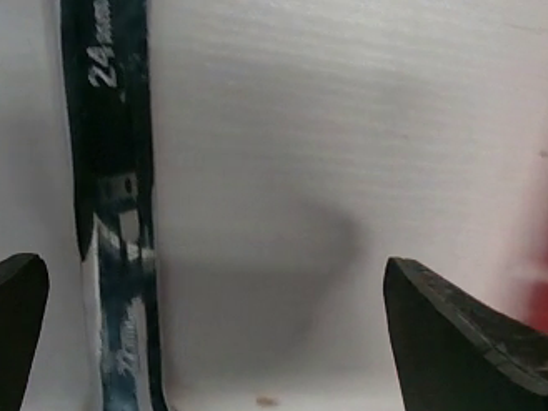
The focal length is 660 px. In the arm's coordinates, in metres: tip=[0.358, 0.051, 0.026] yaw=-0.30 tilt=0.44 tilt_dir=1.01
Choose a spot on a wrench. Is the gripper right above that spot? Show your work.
Wrench: pixel (120, 210)
Spot straight below the gripper: (208, 247)
Gap right in the image ≈ -0.020 m
Gap up in the image ≈ 0.015 m
Image right, in the arm's axes = (cos(yaw), sin(yaw)) = (cos(-0.30), sin(-0.30)) = (0.955, -0.296)
Image up, in the arm's axes = (-sin(yaw), cos(yaw)) = (0.296, 0.955)
Move = gap right * image right + gap up * image up = -0.020 * (0.955, -0.296) + 0.015 * (0.296, 0.955) = (-0.015, 0.020) m
Target = tip + move = (0.358, 0.051) + (-0.015, 0.020) = (0.343, 0.071) m
Distance to move = sqrt((-0.015)^2 + 0.020^2) = 0.025 m
Lined up (within 0.02 m)? 0.025 >= 0.02, so no
